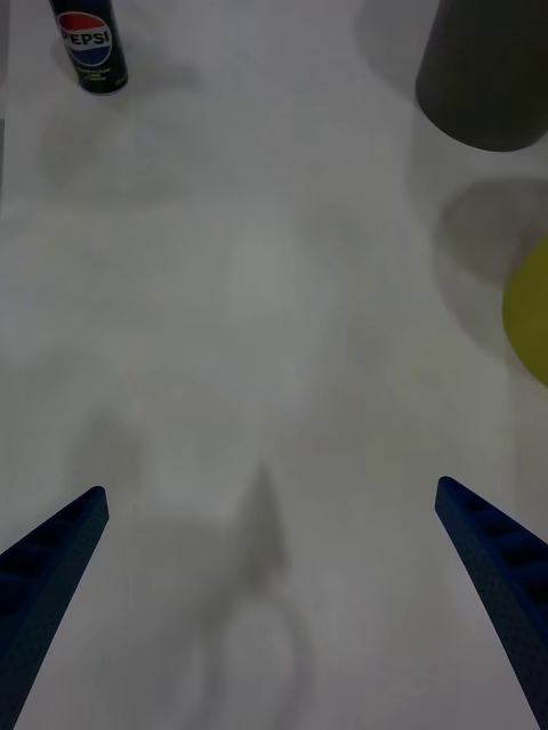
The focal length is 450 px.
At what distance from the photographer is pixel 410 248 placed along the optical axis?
1.384ft

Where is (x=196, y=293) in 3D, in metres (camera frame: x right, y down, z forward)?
(-0.060, -0.062, 0.372)

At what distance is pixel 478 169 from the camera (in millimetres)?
477

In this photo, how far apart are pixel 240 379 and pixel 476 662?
0.255 m

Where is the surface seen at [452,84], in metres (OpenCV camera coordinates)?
(0.187, -0.289, 0.451)

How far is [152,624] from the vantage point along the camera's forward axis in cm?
27.7

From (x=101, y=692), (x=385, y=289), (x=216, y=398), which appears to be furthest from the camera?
(x=385, y=289)

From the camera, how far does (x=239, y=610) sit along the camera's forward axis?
0.943ft

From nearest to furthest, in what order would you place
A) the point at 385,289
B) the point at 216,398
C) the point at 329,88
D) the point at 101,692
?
1. the point at 101,692
2. the point at 216,398
3. the point at 385,289
4. the point at 329,88

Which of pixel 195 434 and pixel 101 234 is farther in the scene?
pixel 101 234

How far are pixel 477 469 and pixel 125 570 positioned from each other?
26.8 centimetres

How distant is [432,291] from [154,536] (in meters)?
0.307

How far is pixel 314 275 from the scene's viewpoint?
1.292ft

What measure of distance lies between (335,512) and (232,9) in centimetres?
59.2

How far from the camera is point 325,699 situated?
0.906ft

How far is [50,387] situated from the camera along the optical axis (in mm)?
327

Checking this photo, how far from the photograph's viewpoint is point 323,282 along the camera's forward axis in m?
0.392

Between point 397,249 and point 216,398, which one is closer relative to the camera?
point 216,398

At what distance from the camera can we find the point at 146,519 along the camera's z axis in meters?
0.301

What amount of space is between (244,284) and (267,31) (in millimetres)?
368

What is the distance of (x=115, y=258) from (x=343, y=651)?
1.115 feet

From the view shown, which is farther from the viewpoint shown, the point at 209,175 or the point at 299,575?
the point at 209,175

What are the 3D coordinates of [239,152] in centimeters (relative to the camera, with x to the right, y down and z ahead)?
(-3.0, -21.6, 44.5)
